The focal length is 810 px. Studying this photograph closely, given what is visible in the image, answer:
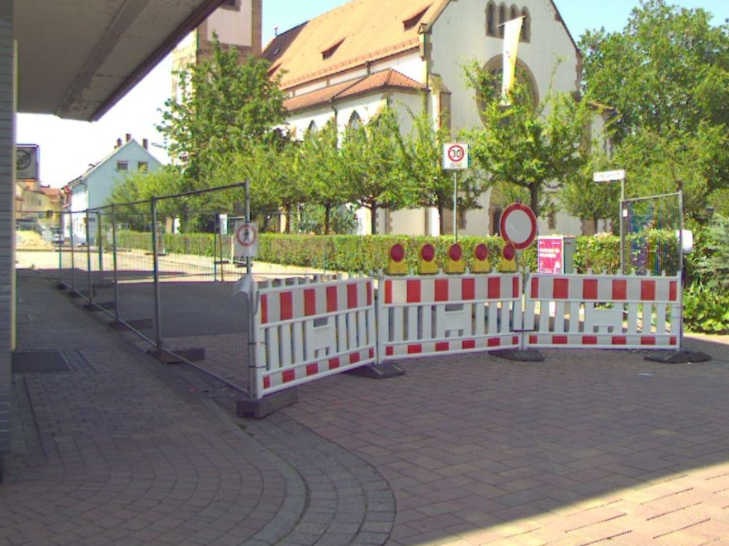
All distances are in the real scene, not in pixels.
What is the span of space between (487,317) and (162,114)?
34127mm

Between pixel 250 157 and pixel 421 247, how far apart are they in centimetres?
1906

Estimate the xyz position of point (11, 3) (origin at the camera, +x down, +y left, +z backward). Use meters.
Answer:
(-2.08, 2.84, -6.38)

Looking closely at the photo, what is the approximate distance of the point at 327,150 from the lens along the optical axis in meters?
24.8

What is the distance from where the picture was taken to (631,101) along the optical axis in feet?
205

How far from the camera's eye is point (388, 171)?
21.6 meters

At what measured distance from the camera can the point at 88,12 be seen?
6673 mm

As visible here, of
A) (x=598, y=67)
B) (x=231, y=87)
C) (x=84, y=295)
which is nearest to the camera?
(x=84, y=295)

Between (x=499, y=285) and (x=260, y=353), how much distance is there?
3.81 m

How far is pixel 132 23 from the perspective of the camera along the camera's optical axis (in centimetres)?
690

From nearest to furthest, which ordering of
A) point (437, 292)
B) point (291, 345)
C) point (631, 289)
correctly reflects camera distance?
point (291, 345) < point (437, 292) < point (631, 289)

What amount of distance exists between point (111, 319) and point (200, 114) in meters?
33.7

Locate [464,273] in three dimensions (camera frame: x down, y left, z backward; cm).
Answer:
(-1, -119, -980)

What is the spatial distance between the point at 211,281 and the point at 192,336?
11.0m

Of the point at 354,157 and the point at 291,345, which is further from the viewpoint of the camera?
the point at 354,157

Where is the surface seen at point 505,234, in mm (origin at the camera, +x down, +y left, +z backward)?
(-486, -1812, -10485)

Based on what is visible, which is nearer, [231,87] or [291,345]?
[291,345]

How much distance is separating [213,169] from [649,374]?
31495 mm

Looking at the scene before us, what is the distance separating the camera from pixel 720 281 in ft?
47.8

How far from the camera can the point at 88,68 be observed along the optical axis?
350 inches

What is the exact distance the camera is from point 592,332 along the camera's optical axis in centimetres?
1048

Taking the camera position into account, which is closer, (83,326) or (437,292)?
(437,292)

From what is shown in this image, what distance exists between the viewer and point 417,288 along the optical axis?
9.44 meters
